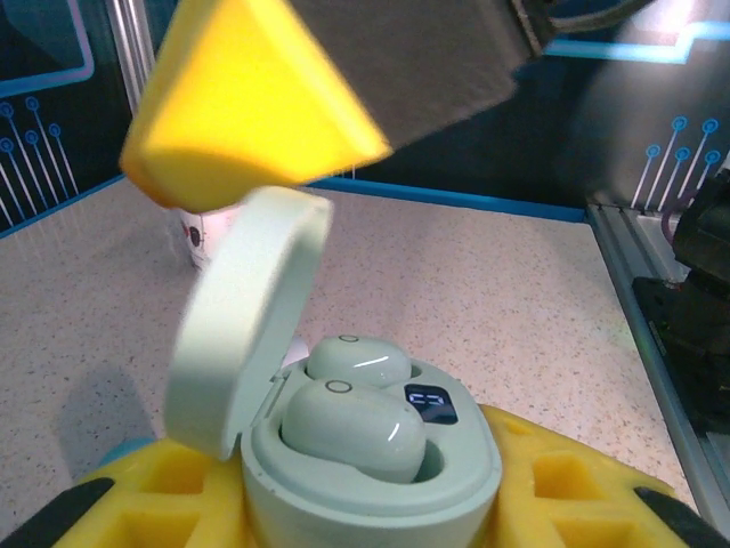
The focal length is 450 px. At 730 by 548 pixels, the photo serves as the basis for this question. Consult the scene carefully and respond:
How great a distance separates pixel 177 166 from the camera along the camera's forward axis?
0.073 metres

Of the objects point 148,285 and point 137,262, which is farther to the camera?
point 137,262

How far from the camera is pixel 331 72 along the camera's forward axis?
65mm

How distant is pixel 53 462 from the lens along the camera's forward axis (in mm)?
285

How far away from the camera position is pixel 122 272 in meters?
0.473

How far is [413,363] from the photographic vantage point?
0.305ft

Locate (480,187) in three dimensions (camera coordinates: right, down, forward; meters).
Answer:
(0.181, -0.133, 0.692)

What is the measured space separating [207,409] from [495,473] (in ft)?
0.129

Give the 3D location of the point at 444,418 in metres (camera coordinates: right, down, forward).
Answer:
(0.013, 0.023, 0.071)

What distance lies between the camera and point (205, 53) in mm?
62

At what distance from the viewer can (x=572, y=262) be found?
517mm

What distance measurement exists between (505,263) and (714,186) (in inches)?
8.51

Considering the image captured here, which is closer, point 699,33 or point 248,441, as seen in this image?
point 248,441

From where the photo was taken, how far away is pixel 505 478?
0.200 ft

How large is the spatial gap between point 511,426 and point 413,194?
0.647 meters

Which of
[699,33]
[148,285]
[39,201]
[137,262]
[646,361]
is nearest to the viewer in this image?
[646,361]

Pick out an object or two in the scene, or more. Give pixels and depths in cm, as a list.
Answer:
- small lit display (430, 402): 7.6 cm
- case (376, 485): 5.4 cm

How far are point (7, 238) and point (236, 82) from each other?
2.042ft
